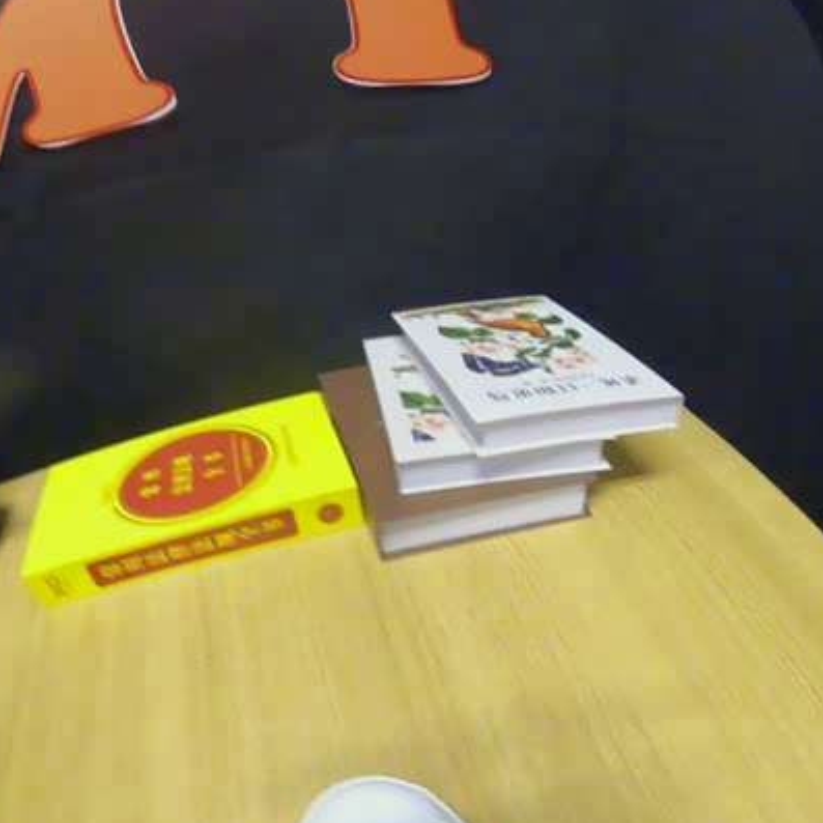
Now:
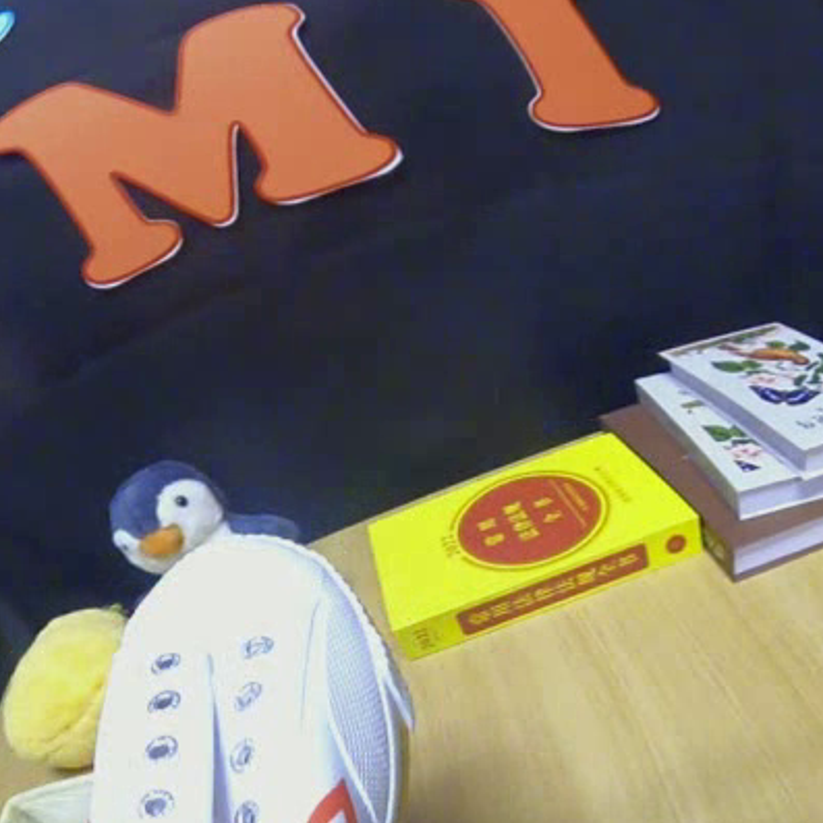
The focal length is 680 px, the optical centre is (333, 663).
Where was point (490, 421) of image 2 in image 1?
[215, 372]
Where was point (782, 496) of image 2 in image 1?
[455, 473]
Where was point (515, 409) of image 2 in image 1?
[245, 361]
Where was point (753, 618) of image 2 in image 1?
[388, 603]
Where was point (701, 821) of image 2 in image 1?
[251, 813]
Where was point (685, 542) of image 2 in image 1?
[341, 512]
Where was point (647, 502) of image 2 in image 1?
[312, 466]
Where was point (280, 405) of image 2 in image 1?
[9, 341]
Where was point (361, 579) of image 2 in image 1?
[20, 523]
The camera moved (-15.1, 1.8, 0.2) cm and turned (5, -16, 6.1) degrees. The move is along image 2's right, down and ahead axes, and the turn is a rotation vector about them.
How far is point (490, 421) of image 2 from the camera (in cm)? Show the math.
Match in image 1: (215, 372)
Lens distortion: too large to triangulate
Depth ≈ 73.1 cm
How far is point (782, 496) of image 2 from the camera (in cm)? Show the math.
Match in image 1: (455, 473)
Lens distortion: too large to triangulate
Depth ≈ 43.0 cm
